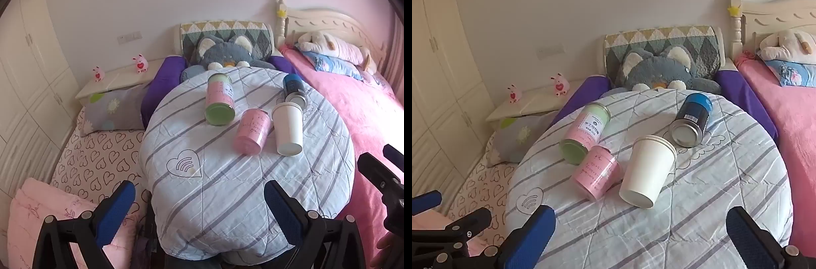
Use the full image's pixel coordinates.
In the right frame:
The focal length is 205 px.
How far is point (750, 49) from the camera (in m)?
1.061
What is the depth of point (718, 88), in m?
0.875
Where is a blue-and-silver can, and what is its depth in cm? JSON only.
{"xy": [692, 121], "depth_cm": 34.3}
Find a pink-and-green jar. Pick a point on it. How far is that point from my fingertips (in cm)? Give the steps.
Where the fingertips would meet: pixel (641, 206), depth ≈ 12.9 cm
Pink-and-green jar: pixel (583, 135), depth ≈ 36.9 cm
Ahead = object depth - fingertip depth = 36.9 - 12.9 = 24.0 cm
Right of the fingertips ≈ -10.4 cm
Down from the fingertips ≈ -6.4 cm
Straight-line distance = sqrt(ahead^2 + right^2 + down^2) = sqrt(24.0^2 + (-10.4)^2 + (-6.4)^2) = 26.9 cm
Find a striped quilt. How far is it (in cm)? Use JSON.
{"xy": [660, 254], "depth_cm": 23.7}
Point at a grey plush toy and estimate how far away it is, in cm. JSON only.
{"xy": [660, 68], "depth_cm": 97.3}
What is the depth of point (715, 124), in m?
0.417
